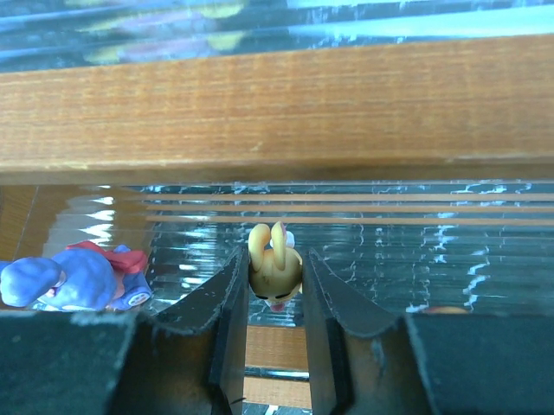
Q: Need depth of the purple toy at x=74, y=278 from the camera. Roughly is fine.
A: About 14 centimetres.
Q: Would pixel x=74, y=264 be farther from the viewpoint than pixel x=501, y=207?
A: No.
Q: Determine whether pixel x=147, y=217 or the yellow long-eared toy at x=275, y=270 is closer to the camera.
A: The yellow long-eared toy at x=275, y=270.
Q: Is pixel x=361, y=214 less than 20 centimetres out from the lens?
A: No.
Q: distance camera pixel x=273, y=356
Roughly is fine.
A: About 16 centimetres.
